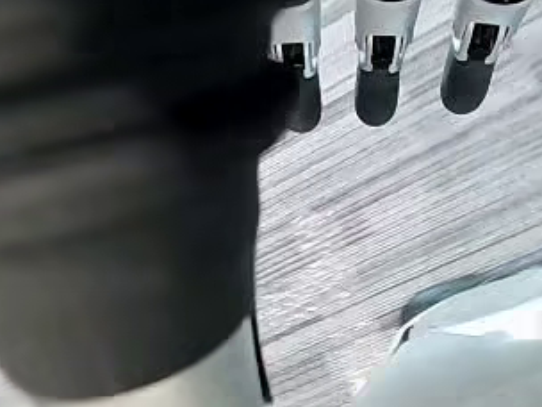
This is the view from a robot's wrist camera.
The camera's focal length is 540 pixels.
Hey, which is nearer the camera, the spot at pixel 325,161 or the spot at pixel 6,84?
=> spot at pixel 6,84
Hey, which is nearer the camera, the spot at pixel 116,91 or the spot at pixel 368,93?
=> spot at pixel 116,91
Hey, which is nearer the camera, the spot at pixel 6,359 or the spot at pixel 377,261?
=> spot at pixel 6,359
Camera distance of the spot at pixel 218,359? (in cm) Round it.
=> 7
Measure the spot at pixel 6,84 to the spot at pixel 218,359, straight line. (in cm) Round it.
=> 4
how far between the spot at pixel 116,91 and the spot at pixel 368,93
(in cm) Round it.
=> 16
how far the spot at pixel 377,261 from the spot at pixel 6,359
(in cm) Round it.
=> 51
